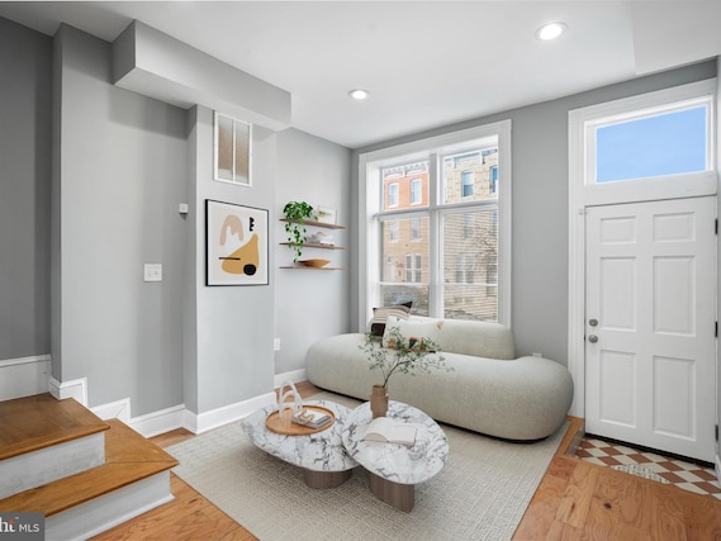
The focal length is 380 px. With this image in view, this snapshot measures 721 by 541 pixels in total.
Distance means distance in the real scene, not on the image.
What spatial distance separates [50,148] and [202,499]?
2419 millimetres

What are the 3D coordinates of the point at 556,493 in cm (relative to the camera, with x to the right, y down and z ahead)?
(111, 126, 214)

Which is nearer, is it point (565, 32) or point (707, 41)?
point (707, 41)

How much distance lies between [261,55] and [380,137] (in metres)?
1.93

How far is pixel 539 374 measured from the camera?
2868mm

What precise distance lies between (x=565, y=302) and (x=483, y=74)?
199 cm

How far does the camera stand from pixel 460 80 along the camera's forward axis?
3060mm

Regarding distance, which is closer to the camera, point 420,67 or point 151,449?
point 151,449

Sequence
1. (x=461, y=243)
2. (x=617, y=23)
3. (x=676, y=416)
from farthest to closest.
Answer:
(x=461, y=243) > (x=676, y=416) > (x=617, y=23)

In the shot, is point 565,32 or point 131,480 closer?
point 131,480

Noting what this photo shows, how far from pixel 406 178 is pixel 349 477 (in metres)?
3.35

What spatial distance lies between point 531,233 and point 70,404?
3.71m

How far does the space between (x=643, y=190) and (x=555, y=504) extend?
7.63ft

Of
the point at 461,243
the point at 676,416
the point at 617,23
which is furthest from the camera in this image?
the point at 461,243

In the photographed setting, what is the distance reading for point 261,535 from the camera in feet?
5.94

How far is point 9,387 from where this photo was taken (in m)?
2.38

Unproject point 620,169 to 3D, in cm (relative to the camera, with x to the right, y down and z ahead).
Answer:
(209, -82, 304)

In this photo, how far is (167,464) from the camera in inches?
81.4

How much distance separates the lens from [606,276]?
3050 mm

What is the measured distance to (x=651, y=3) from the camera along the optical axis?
5.55ft

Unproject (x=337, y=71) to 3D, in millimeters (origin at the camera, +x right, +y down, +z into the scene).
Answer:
(-175, -1537, 2938)

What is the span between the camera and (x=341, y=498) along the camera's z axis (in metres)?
2.09

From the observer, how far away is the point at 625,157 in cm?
303
